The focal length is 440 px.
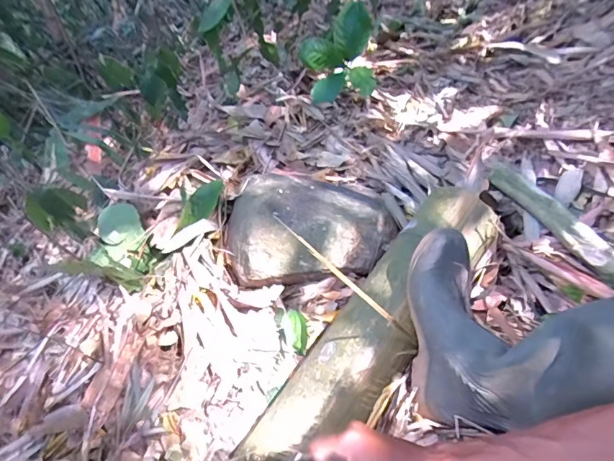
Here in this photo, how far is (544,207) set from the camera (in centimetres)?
75.0

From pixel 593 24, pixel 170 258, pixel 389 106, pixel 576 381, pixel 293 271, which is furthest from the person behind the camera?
pixel 593 24

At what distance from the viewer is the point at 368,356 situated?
596 millimetres

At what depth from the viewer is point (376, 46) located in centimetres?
155.5

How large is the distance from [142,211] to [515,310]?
0.744m

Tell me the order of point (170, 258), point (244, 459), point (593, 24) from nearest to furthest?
point (244, 459) → point (170, 258) → point (593, 24)

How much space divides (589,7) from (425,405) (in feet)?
4.407

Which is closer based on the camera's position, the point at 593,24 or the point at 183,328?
the point at 183,328

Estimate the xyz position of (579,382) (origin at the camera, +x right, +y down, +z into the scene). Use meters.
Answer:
(0.274, 0.153, 0.445)

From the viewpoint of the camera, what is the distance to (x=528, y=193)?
0.777 m

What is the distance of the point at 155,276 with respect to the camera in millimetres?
775

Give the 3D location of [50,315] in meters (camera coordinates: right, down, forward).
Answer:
(-0.621, 0.206, 1.065)

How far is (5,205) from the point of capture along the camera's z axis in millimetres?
2468

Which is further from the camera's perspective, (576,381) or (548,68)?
(548,68)

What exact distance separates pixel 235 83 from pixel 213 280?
2.010 ft

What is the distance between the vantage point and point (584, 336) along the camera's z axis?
439 millimetres

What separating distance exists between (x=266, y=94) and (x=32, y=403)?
916mm

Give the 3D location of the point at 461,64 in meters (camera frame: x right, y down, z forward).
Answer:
(0.457, -0.492, 1.308)

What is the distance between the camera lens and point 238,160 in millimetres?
972

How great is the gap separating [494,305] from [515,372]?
175mm

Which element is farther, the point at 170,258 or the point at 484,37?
the point at 484,37

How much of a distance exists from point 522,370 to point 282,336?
349 millimetres

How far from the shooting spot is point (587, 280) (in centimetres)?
60.6
